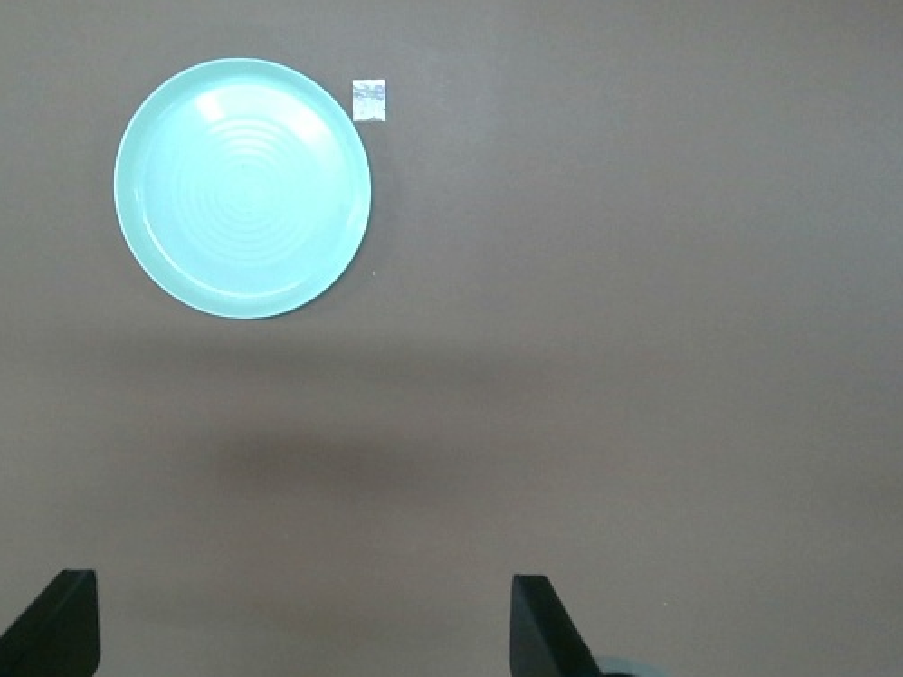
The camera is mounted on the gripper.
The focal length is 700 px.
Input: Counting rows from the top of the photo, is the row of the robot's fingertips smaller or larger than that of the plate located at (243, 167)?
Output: Larger.
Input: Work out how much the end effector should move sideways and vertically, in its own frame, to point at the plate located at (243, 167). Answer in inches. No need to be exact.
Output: Left: 3 in; up: 6 in.
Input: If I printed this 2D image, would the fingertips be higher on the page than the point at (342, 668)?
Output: Yes.
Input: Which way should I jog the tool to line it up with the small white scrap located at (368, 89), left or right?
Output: Right.
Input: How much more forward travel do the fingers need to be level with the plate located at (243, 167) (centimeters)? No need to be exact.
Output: 36 cm.
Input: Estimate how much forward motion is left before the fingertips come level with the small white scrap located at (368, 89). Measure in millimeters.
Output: 361 mm.
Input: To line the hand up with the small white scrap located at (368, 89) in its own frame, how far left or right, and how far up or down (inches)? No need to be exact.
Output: Right: 1 in; up: 8 in.
